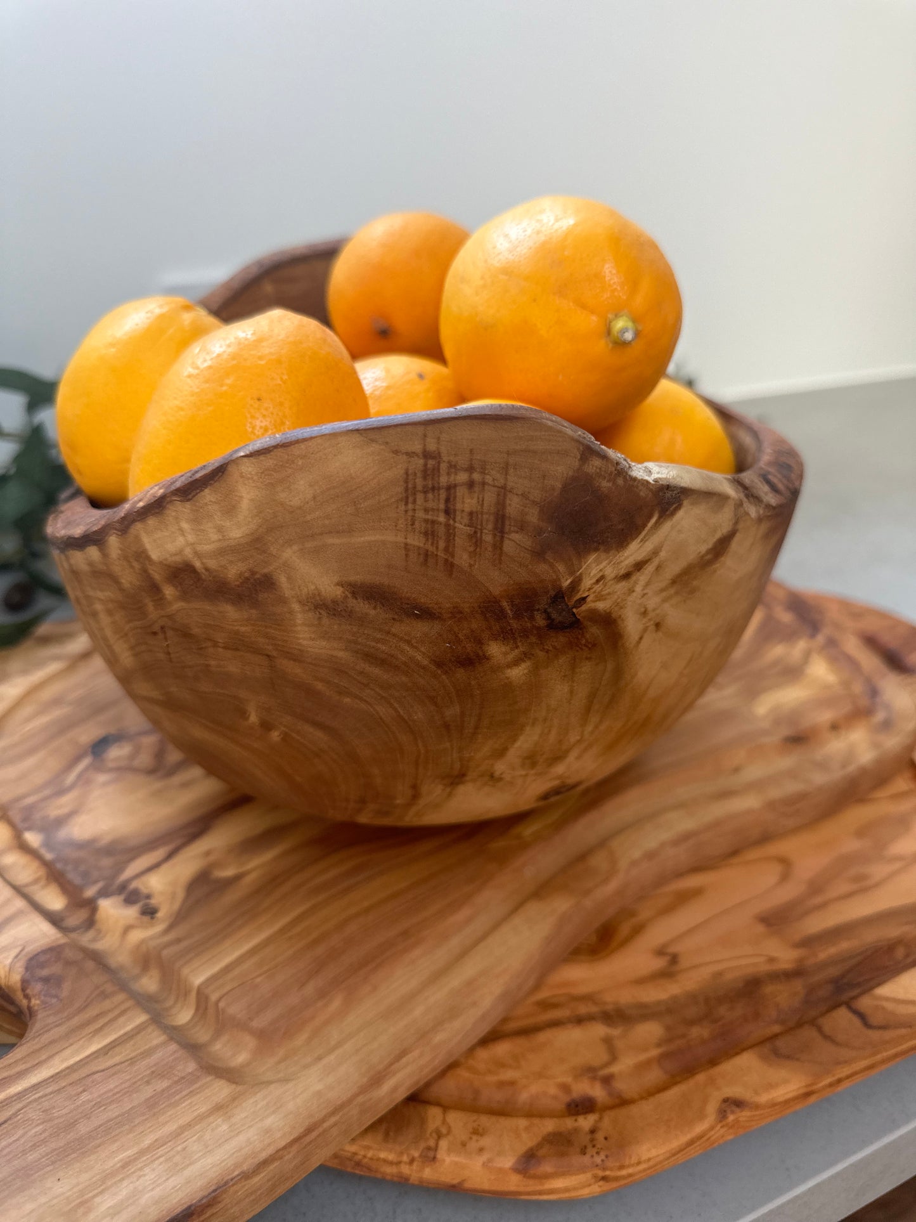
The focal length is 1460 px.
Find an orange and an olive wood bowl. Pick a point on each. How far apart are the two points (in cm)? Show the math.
Orange: at (560, 311), depth ≈ 45.8 cm
Olive wood bowl: at (421, 598), depth ≈ 39.6 cm
Gap across the image ≈ 10.0 cm
Depth gap = 45.8 - 39.6 = 6.2 cm
Straight-line distance = √(gap across the image² + depth gap²) = √(10.0² + 6.2²) = 11.8 cm
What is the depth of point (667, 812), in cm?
51.6
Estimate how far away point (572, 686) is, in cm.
42.6
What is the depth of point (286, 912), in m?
0.467
